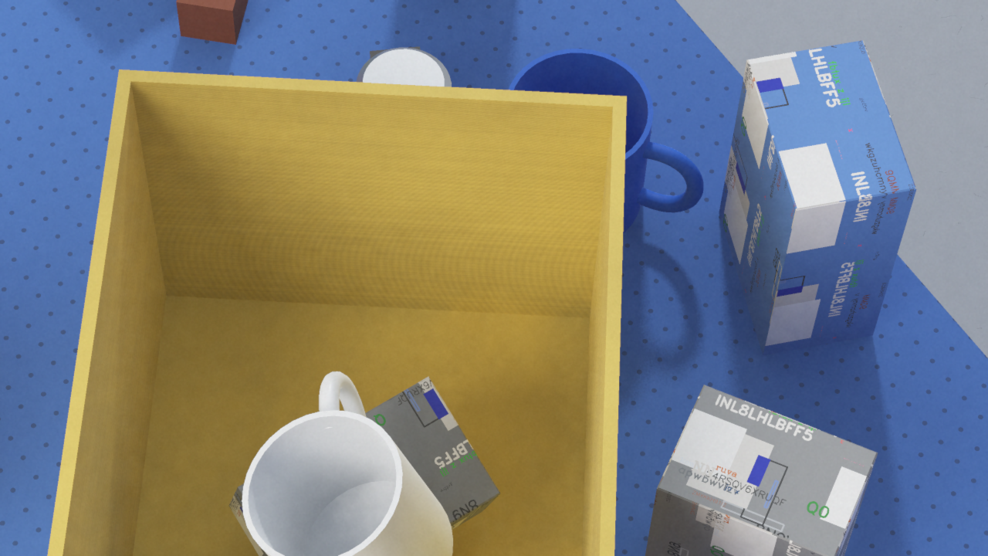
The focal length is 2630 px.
From the lens, the mug at (340, 488) is about 1.4 meters away.
The box at (814, 196) has a depth from the camera of 1.4 meters.
Weighing the point at (430, 162) against the point at (506, 83) for camera distance, the nearer is the point at (430, 162).
The offset in depth of the point at (654, 270) relative to the point at (78, 384) is 0.3 meters.
The distance separating the mug at (340, 488) and the box at (814, 196) is roughly 0.3 meters.
In camera coordinates, the point at (374, 411) has a depth of 1.4 meters.
From the lens, the point at (274, 519) is about 1.3 meters away.
